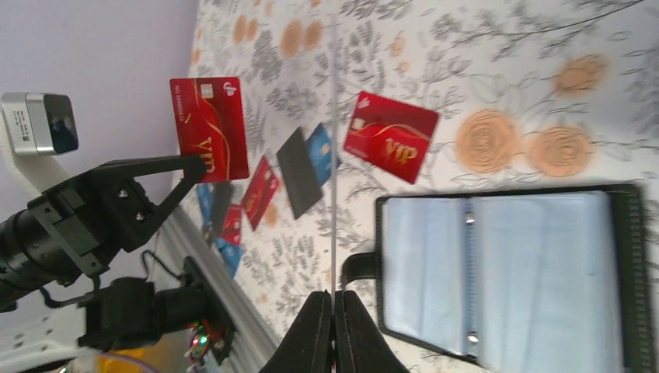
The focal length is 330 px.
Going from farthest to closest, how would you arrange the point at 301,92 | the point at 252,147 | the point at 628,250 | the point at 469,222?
1. the point at 252,147
2. the point at 301,92
3. the point at 469,222
4. the point at 628,250

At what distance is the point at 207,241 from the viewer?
1.767ft

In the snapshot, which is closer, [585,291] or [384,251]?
[585,291]

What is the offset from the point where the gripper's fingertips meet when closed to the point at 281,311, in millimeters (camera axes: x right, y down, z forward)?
(-56, 101, 272)

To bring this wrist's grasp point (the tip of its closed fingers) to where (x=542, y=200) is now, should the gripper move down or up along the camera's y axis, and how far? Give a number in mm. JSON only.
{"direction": "up", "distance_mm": 28}

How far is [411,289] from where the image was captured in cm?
23.0

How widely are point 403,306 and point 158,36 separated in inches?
25.55

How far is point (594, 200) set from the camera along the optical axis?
6.10 inches

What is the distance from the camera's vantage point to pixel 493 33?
0.663 feet

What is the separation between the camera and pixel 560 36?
0.175m

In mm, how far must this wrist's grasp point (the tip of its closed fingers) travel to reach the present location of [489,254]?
129

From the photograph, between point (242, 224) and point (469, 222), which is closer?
point (469, 222)

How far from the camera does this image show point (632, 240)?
0.485 feet

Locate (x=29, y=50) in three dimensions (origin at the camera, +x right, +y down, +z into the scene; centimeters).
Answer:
(-47.6, -21.9, 52.3)

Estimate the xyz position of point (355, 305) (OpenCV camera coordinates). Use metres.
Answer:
(0.006, 0.028, 0.079)

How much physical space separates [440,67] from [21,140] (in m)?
0.286

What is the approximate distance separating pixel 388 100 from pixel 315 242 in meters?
0.151

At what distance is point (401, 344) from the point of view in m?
0.244

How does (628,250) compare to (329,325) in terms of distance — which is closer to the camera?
(329,325)

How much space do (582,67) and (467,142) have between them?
2.69 inches

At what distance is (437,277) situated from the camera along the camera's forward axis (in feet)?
0.707

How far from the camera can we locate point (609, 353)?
0.149m

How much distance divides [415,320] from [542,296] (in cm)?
8.5

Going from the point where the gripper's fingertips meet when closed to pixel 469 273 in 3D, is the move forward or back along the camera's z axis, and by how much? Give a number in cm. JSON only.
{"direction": "forward", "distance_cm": 10.4}

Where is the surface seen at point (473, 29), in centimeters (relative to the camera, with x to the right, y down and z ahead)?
(9.1, -10.2, 21.2)

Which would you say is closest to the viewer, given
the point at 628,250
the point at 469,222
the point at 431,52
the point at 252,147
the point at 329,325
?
the point at 329,325

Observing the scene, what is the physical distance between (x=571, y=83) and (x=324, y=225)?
8.48 inches
